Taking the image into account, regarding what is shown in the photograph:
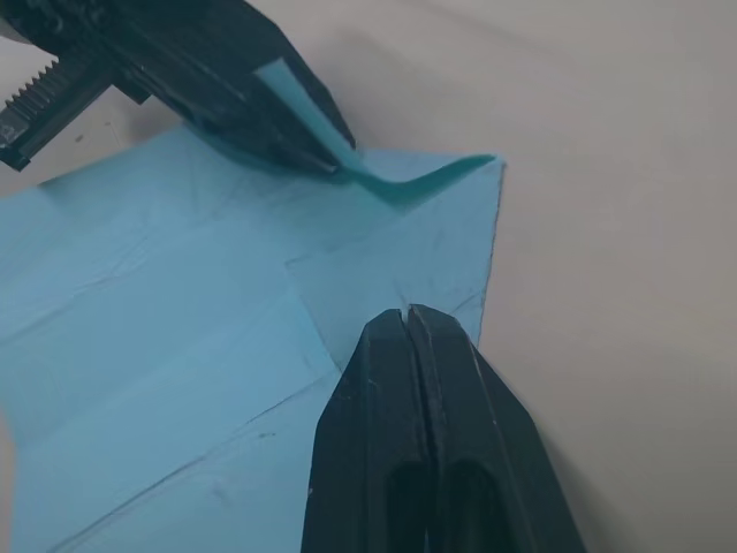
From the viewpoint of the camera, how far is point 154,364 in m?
0.108

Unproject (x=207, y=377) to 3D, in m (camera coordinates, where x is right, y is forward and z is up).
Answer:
(-0.037, 0.103, -0.024)

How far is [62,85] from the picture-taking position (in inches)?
4.84

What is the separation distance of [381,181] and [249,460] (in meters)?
0.077

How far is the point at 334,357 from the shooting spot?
10.0 centimetres

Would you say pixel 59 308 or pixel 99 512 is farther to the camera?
pixel 59 308

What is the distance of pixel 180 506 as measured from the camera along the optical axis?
0.294ft

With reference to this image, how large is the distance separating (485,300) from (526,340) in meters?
0.013

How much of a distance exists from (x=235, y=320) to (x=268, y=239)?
2.4 cm

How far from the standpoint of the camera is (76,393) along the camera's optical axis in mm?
107

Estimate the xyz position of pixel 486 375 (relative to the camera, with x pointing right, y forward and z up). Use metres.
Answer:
(0.018, 0.070, -0.016)

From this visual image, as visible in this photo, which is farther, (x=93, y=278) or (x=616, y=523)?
(x=93, y=278)

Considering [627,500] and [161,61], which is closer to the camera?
[627,500]

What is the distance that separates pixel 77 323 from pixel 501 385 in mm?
110

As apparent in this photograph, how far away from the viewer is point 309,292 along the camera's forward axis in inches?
4.40

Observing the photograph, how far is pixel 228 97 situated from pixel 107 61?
0.131 feet

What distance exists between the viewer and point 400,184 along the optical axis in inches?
4.82

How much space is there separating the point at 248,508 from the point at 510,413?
0.055 m

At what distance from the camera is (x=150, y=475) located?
0.093m

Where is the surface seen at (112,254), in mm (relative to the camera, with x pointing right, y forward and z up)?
(-74, 129, 6)

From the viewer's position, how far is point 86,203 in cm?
14.0
